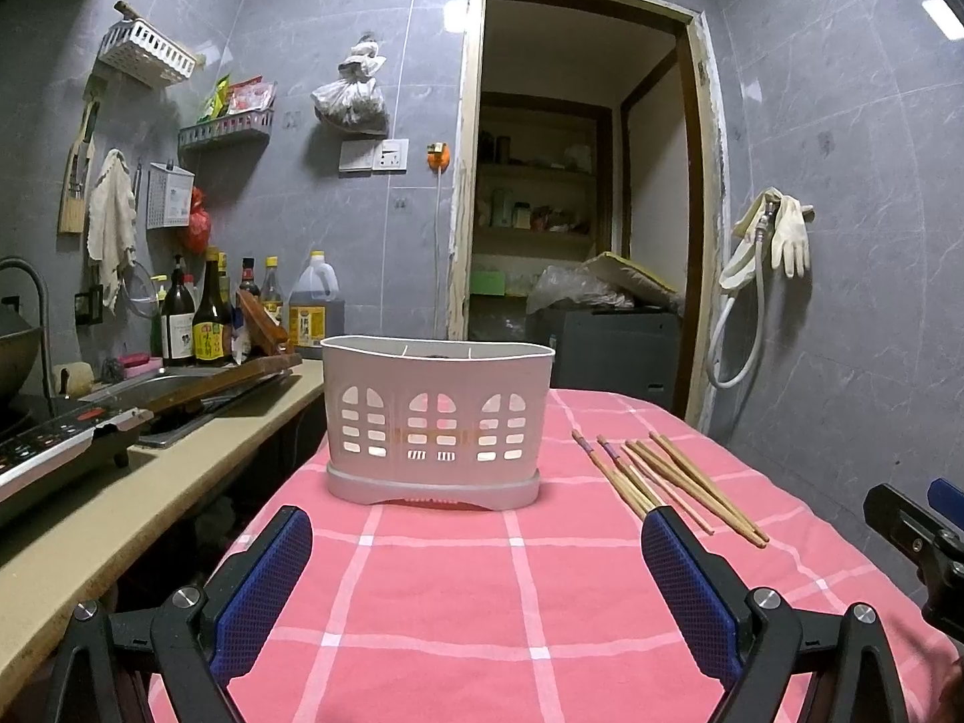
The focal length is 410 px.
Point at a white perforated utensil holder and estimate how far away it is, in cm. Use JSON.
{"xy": [427, 419], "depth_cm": 31.0}
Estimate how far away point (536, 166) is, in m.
2.070
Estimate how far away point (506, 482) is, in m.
0.338
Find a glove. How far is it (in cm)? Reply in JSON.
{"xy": [791, 235], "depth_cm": 68.8}
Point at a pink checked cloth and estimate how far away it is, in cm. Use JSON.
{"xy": [445, 661], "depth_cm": 17.3}
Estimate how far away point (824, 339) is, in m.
0.690
